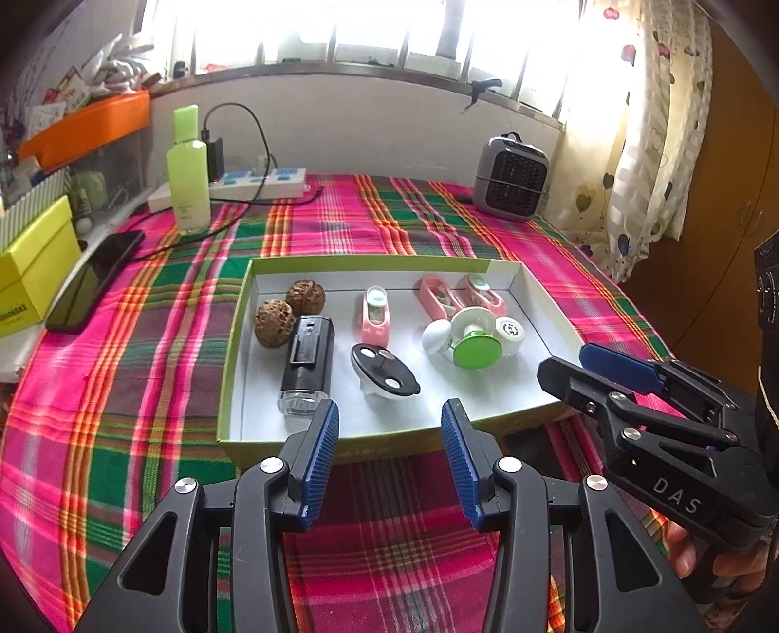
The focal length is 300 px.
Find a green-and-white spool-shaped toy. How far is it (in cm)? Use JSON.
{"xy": [470, 339], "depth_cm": 18.9}
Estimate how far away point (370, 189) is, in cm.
44.7
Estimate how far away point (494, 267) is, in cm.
26.2
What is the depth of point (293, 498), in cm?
7.0
